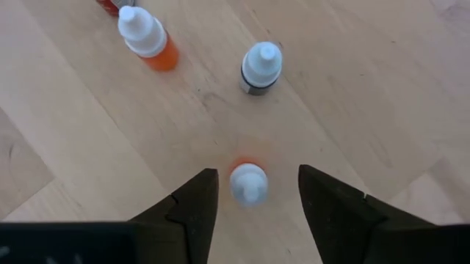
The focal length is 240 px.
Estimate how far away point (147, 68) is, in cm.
13.4
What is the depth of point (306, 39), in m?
0.135
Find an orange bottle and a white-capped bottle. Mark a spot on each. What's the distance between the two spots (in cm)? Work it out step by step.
Orange bottle: pixel (147, 39), depth ≈ 9.7 cm
White-capped bottle: pixel (248, 179), depth ≈ 9.4 cm
Difference in the image plane ≈ 7.1 cm
Depth difference = 9.7 - 9.4 = 0.3 cm
Distance = √(difference in the image plane² + depth difference²) = √(7.1² + 0.3²) = 7.1 cm
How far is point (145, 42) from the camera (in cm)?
9.8
